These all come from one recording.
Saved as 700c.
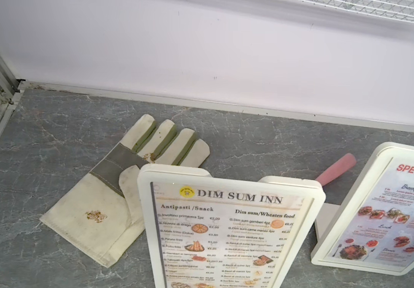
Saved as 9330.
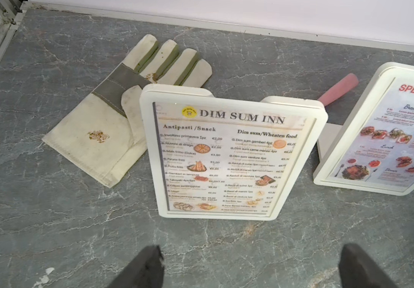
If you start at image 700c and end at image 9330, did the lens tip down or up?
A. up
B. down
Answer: B
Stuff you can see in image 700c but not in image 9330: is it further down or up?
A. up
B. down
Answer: A
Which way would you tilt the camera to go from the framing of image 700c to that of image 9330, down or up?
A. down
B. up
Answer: A
